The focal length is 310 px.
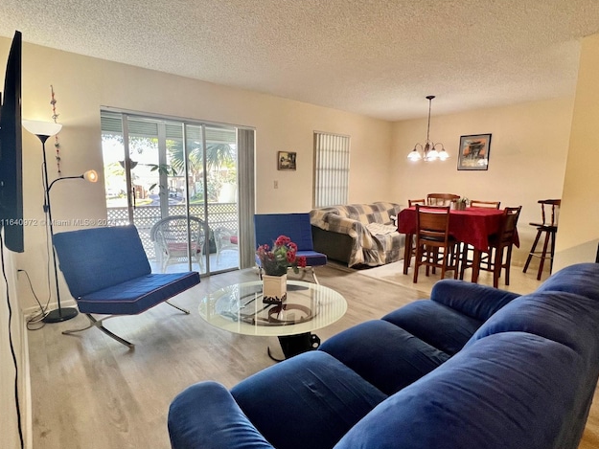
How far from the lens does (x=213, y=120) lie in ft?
12.3

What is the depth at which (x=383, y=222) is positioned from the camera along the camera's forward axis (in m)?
5.49

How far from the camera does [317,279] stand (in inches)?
153

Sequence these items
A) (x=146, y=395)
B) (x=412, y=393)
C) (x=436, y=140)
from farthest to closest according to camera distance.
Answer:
1. (x=436, y=140)
2. (x=146, y=395)
3. (x=412, y=393)

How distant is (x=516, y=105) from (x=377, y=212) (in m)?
2.57

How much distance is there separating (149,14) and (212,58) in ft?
2.68

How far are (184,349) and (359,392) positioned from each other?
1.52 meters

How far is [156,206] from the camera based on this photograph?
141 inches

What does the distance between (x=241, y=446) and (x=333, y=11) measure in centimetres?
242

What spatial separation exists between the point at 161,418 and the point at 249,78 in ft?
10.8

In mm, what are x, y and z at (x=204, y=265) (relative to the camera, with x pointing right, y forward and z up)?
(-1221, 3983, -530)

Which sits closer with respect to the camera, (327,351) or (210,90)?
(327,351)

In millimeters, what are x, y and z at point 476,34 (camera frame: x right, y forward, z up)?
(1377, 2393, 1475)

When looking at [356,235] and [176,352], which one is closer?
[176,352]

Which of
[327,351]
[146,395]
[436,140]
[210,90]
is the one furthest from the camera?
[436,140]

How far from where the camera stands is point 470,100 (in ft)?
14.3

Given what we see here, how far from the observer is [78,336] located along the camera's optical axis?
2399 mm

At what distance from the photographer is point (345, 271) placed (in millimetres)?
4201

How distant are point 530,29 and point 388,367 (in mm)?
2650

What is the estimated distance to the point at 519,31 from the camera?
2.33 metres

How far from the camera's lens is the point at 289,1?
1.98m

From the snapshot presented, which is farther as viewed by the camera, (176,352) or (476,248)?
(476,248)

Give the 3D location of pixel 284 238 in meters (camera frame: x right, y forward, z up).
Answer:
(-0.10, 2.01, -0.09)
